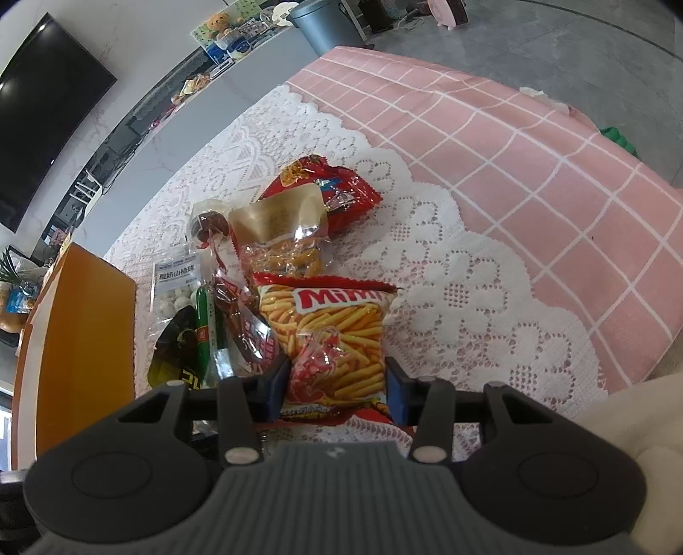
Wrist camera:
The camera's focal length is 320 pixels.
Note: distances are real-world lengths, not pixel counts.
I'm wondering how far the point at (211,126) is from the point at (258,382). Roughly is fine. Don't use digits.

one hundred seventy-two centimetres

Assess if the point at (211,126) is at a larger distance from the camera than the point at (258,382).

yes

Looking at this photo, what's the depth of the point at (77,292)? Roughly is fine. Don't use digits.

twenty-eight centimetres

